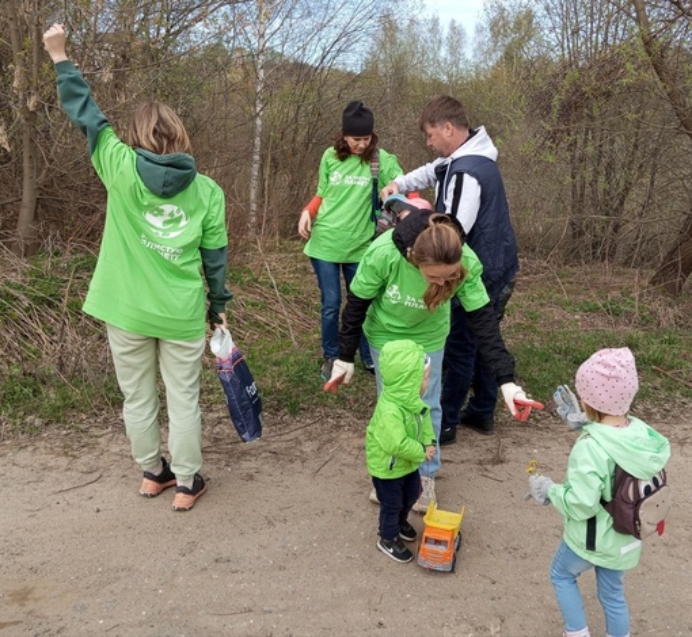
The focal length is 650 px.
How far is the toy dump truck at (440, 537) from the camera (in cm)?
298.8
